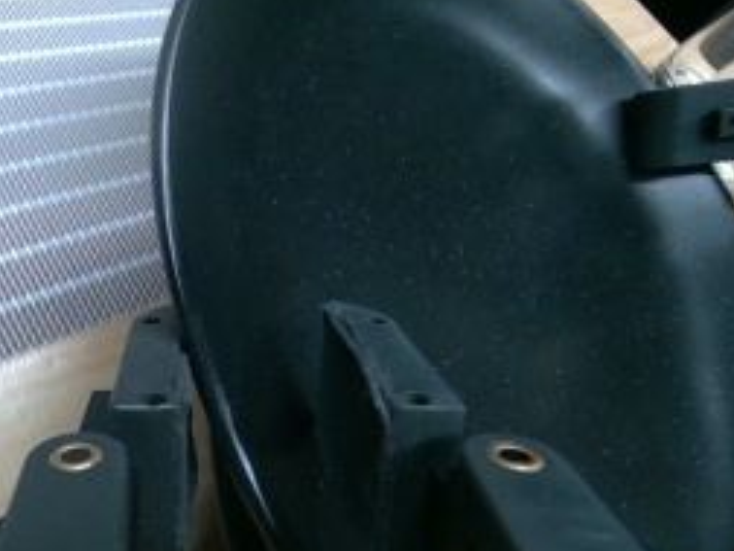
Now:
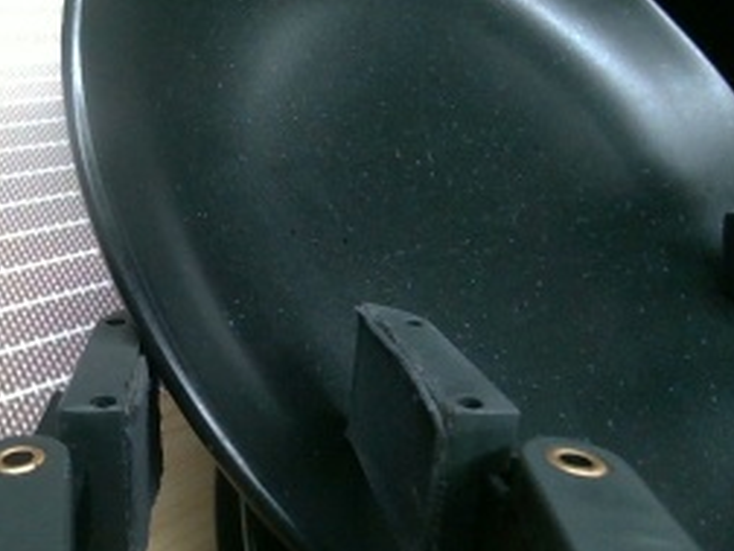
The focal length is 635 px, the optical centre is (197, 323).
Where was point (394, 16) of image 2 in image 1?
out of view
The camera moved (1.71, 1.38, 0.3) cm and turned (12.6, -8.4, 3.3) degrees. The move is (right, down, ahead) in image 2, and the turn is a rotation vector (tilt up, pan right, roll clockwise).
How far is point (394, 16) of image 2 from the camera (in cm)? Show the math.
Same point in image 1: out of view, so can't triangulate
Estimated depth ≈ 17.3 cm
